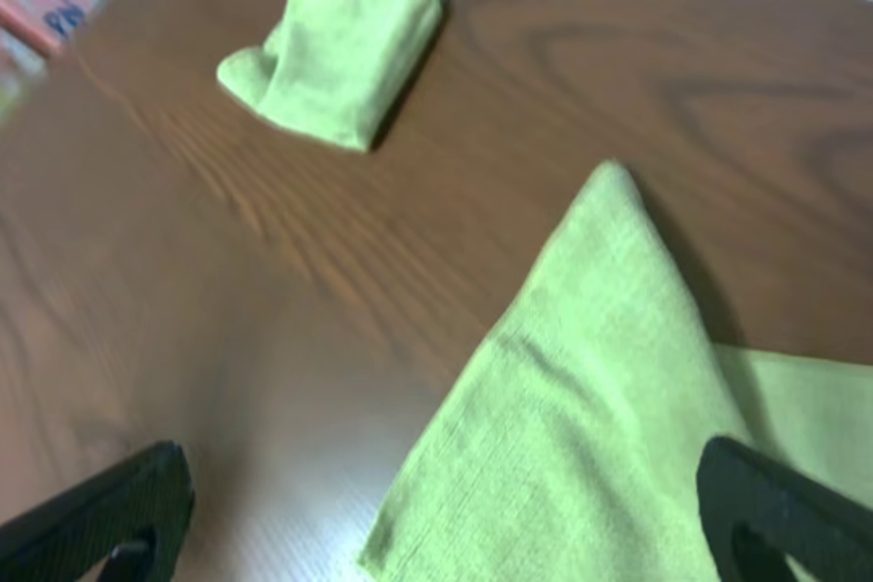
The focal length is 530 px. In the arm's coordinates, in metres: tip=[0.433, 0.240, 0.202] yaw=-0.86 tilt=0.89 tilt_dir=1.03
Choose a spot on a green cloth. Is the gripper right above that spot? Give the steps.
Green cloth: at (542, 493)
Spot straight below the gripper: (580, 501)
Error right in the picture ≈ -0.020 m
Error up in the picture ≈ 0.004 m
Picture right, in the arm's axes = (cos(yaw), sin(yaw)) = (cos(-0.86), sin(-0.86)) = (0.652, -0.758)
Picture up, in the arm's axes = (-sin(yaw), cos(yaw)) = (0.758, 0.652)
Move = error right × picture right + error up × picture up = -0.020 × (0.652, -0.758) + 0.004 × (0.758, 0.652) = (-0.010, 0.018) m
Goal = tip + move = (0.433, 0.240) + (-0.010, 0.018) = (0.423, 0.258) m
Distance to move = √((-0.010)² + 0.018²) = 0.021 m
Lined up (within 0.02 m)? 0.021 ≥ 0.02, so no
